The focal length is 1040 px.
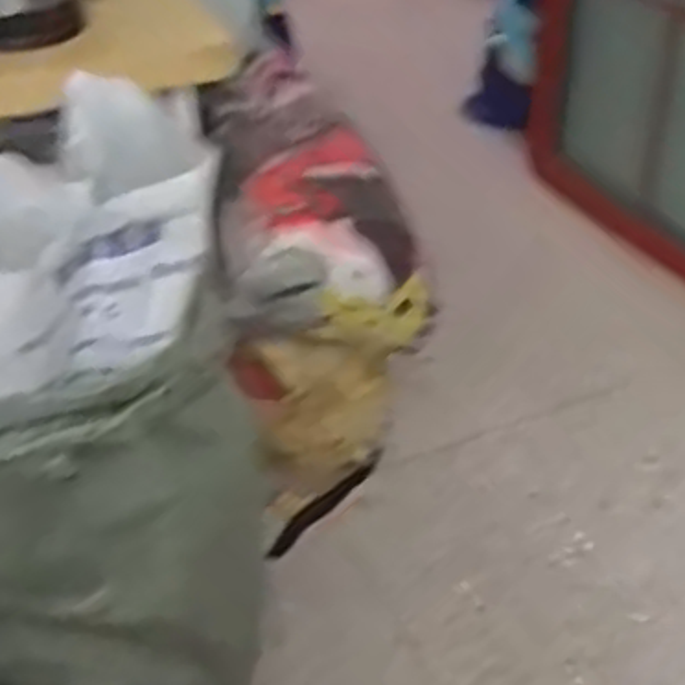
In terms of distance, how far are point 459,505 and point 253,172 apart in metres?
0.615

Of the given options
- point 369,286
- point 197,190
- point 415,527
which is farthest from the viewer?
point 415,527

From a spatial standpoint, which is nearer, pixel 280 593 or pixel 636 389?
pixel 280 593

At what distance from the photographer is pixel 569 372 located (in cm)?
194.4

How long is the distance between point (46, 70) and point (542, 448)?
0.997m

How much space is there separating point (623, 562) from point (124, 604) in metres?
0.795

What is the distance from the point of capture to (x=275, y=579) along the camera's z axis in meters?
1.543

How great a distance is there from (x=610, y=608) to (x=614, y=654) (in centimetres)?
8.2

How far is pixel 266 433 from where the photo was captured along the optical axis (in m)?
1.659

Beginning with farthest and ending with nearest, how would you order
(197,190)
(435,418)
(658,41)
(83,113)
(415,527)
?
(658,41), (435,418), (415,527), (83,113), (197,190)

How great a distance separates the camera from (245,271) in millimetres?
1345

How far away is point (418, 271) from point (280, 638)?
1.778 feet

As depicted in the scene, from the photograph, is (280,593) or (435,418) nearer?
(280,593)

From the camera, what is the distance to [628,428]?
71.25 inches

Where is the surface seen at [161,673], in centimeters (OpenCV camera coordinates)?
(-19.6, 36.4, 118.8)

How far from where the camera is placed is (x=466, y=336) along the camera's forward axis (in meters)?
2.035

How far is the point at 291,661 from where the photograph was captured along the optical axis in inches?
56.39

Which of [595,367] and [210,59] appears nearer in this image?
[210,59]

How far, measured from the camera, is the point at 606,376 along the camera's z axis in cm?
194.7

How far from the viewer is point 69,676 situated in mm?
1160

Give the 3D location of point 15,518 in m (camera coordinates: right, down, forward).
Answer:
(-0.307, 0.167, 1.043)

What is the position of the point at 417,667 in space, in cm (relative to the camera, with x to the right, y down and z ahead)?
(10.4, 44.5, 143.3)

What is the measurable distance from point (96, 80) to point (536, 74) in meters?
1.728
